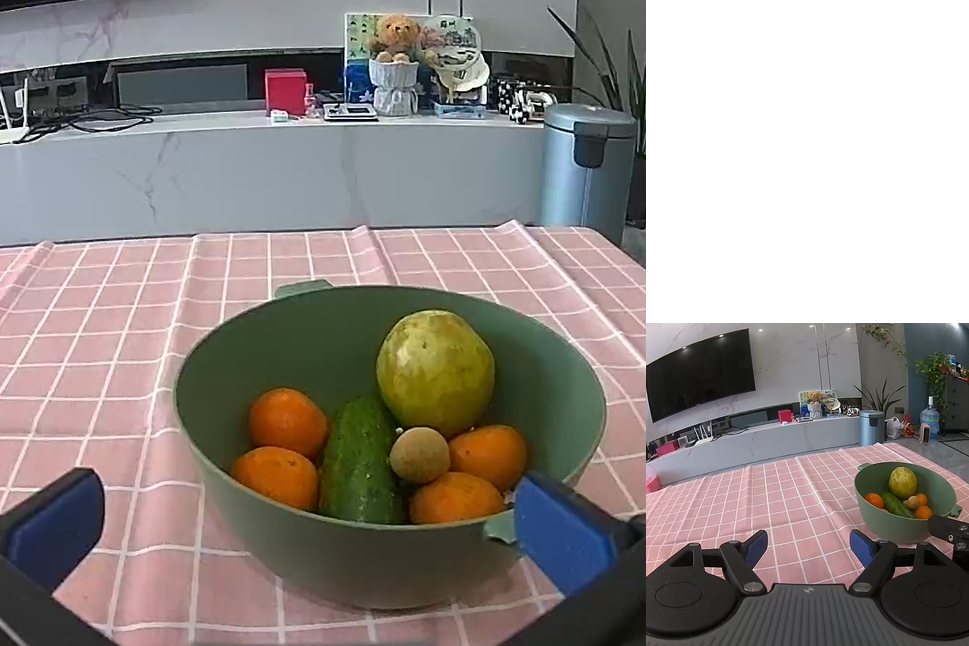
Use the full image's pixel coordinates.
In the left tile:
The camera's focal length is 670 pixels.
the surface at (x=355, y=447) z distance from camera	31.4 cm
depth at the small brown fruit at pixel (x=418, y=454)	30.0 cm
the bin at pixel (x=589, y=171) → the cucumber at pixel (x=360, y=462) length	141.2 cm
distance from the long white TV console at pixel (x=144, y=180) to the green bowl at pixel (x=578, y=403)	165.5 cm
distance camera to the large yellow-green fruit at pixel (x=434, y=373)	32.5 cm
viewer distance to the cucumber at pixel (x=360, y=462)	30.3 cm
